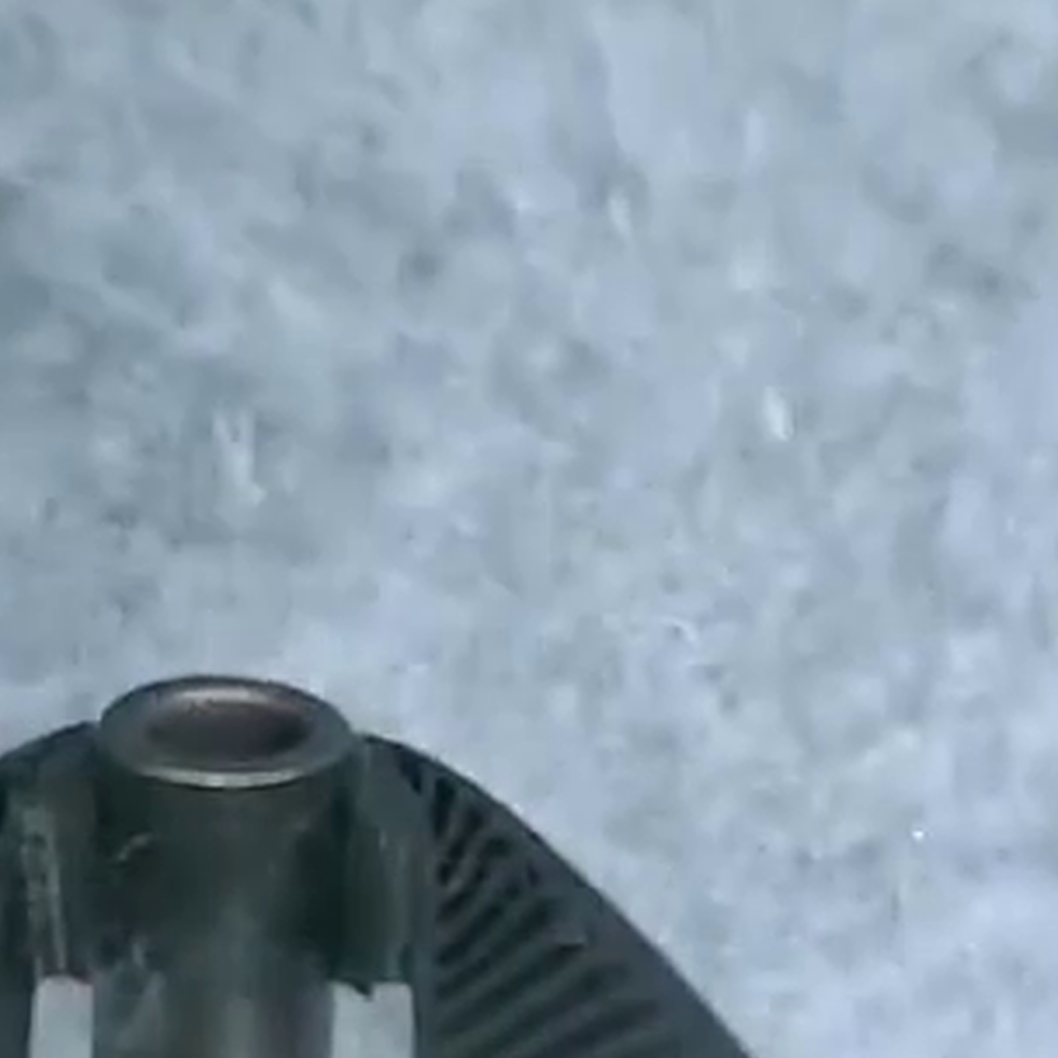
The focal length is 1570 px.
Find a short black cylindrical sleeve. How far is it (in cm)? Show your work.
Pixel: (214, 1000)
Endpoints: (94, 938), (335, 944)
Span in the image = √((335 - 94)² + (944 - 938)²) = 241 px
Physical span ≈ 1.8 cm
Distance from the camera = focal length · physical span / span in the image = 1570 · 1.8 / 241 = 11.7 cm
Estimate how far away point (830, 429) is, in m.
0.14
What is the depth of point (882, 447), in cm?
14.0
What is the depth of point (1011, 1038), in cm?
15.2
